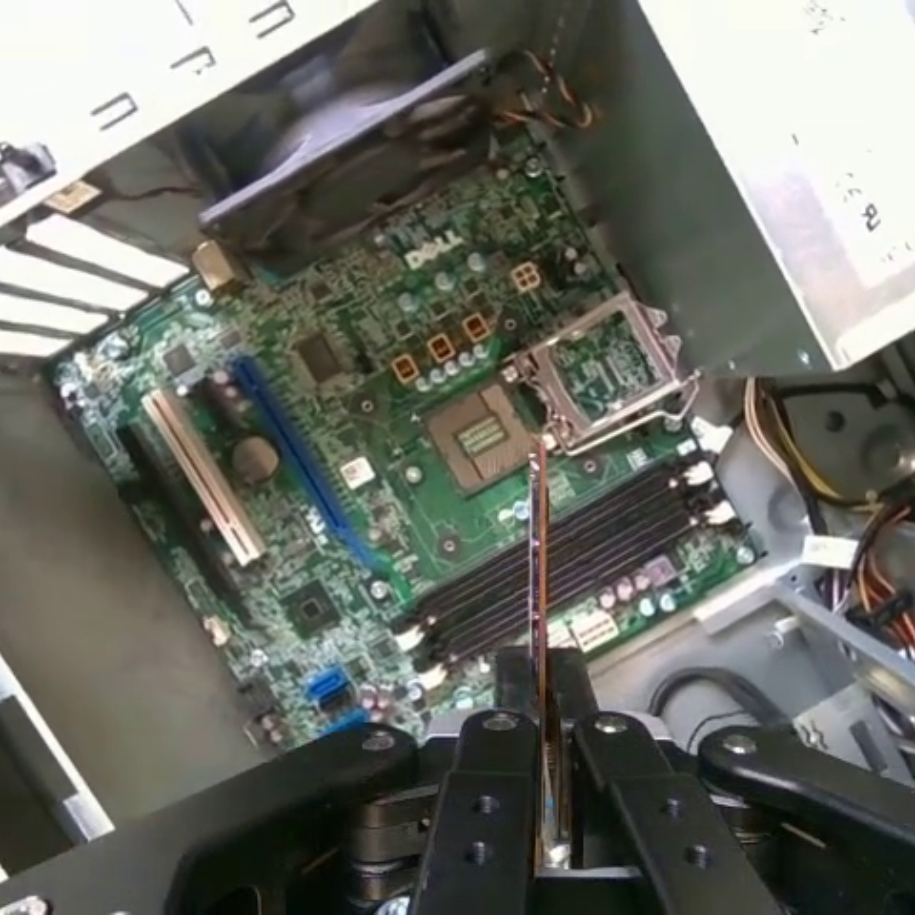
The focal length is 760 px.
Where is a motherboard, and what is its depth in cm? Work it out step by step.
Location: (313, 433)
Edge pixels: (169, 570), (672, 341)
Apparent size = √((672 − 169)² + (570 − 341)²) = 553 px
Actual size ≈ 25.1 cm
Depth = focal length × actual size ÷ apparent size = 760 × 25.1 ÷ 553 = 34.5 cm
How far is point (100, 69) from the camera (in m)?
0.180
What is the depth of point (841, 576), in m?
0.347
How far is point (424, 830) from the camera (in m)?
0.106
